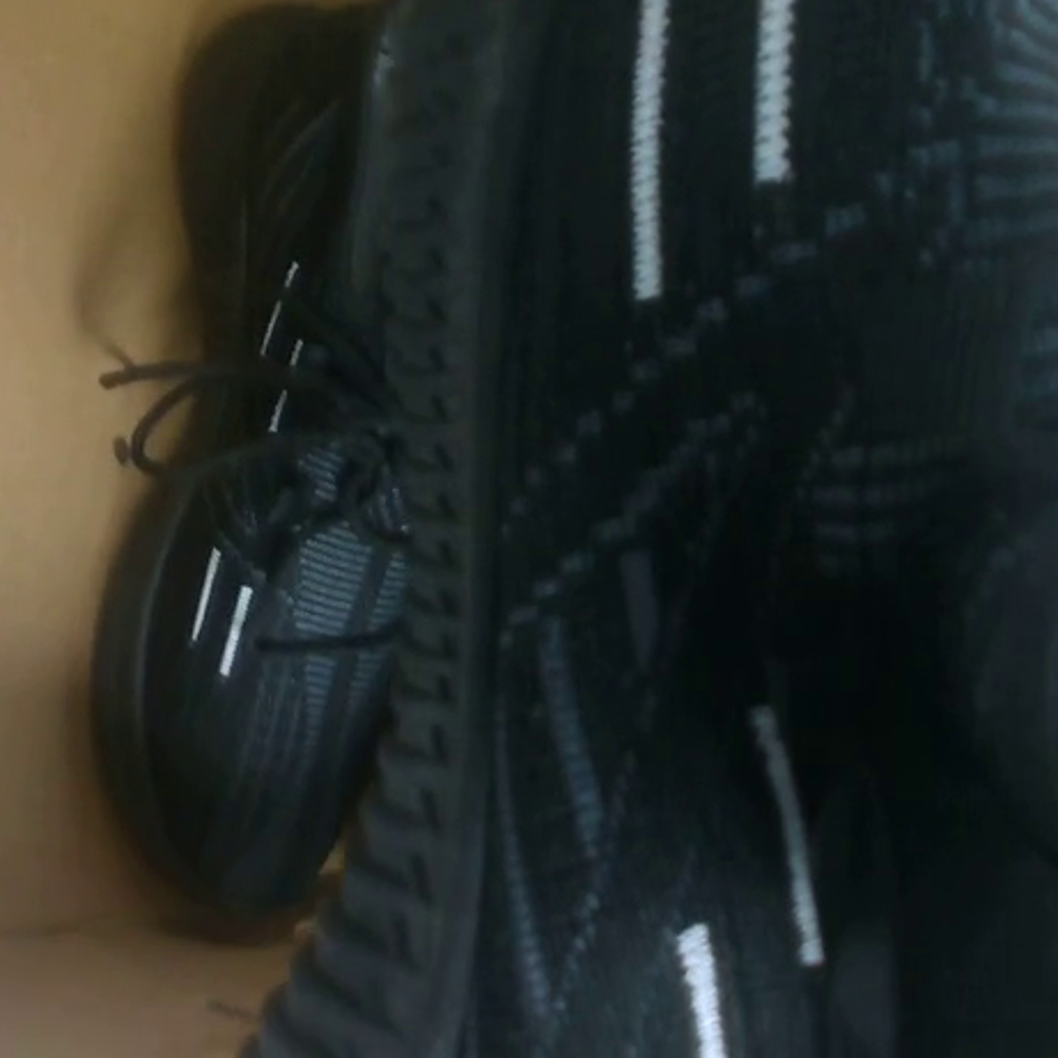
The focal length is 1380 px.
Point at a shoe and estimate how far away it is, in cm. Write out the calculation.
Location: (253, 600)
Edges: (239, 917), (269, 9)
Span in pixels = sqrt((269 - 239)**2 + (917 - 9)**2) = 908 px
Real span ~ 26.8 cm
Depth = focal length * real span / span in pixels = 1380 * 26.8 / 908 = 40.7 cm
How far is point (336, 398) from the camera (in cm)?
35.5
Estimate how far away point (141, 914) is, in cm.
40.4
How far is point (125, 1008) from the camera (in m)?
0.336
